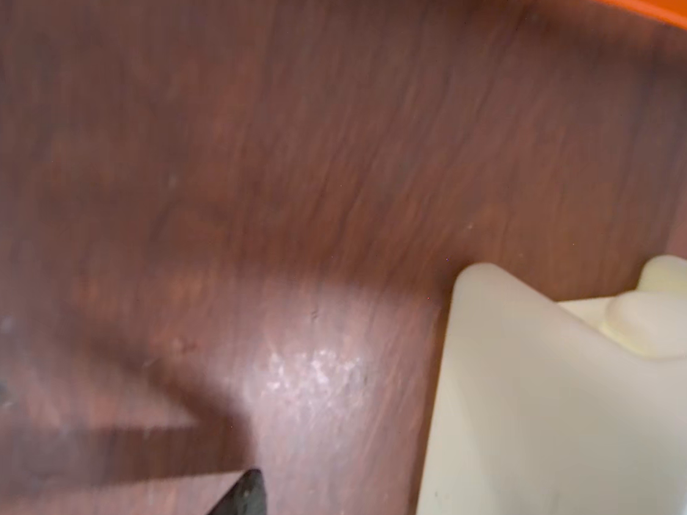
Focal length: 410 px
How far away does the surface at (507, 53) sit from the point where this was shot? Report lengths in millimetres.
About 84 mm.
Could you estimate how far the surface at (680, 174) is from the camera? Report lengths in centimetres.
The depth is 11.1 cm.
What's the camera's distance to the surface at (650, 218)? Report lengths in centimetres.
Maybe 11.4 cm.
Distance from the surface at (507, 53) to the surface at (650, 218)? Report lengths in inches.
Just about 2.9 in.
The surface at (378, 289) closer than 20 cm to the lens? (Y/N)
Y
